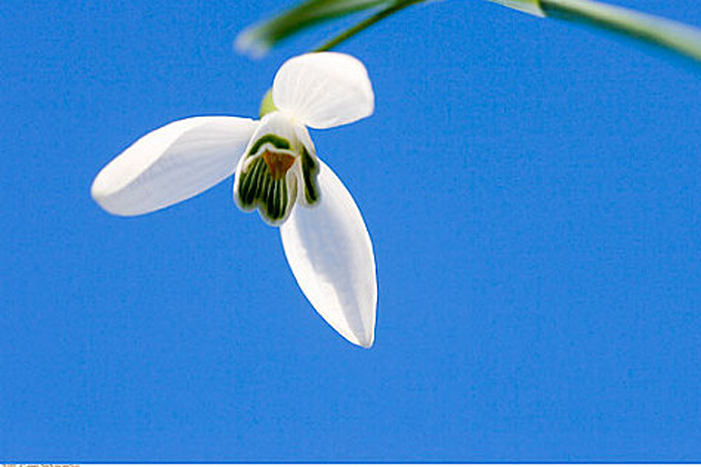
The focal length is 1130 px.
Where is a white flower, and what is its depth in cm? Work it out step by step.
Location: (272, 182)
Edge pixels: (172, 123), (373, 256)
Size in the image = sqrt((373 - 172)^2 + (256 - 123)^2) = 241 px
Physical size: about 2.2 cm
Depth = focal length * physical size / size in the image = 1130 * 2.2 / 241 = 10.3 cm
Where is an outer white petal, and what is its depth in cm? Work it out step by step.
Location: (334, 260)
Edge pixels: (320, 161), (358, 345)
Size in the image = sqrt((358 - 320)^2 + (345 - 161)^2) = 188 px
Physical size: about 1.8 cm
Depth = focal length * physical size / size in the image = 1130 * 1.8 / 188 = 10.8 cm
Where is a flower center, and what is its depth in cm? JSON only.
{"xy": [277, 170], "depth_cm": 10.6}
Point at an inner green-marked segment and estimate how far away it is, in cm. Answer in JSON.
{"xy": [263, 192], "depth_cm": 10.7}
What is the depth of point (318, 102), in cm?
9.9
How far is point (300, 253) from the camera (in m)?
0.112
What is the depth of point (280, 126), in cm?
10.3
